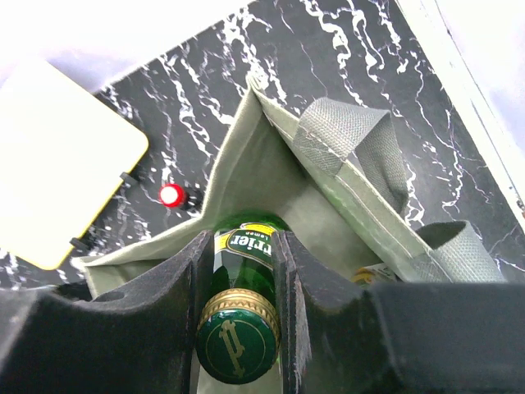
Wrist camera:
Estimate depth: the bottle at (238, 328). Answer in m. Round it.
~0.10 meters
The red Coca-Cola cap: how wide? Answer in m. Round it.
~0.04 meters
